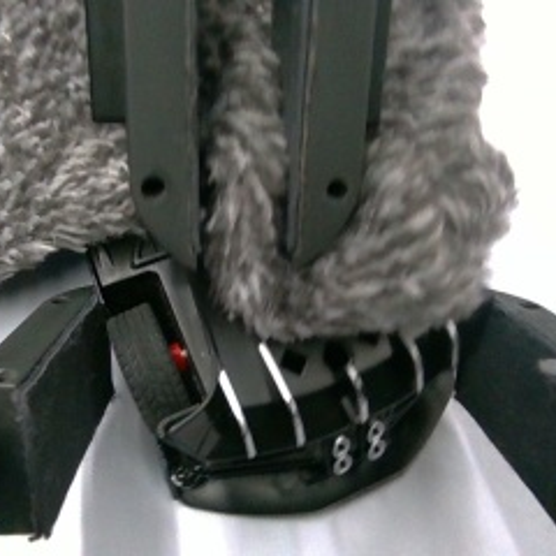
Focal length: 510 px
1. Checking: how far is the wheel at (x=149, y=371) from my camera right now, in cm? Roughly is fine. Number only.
8
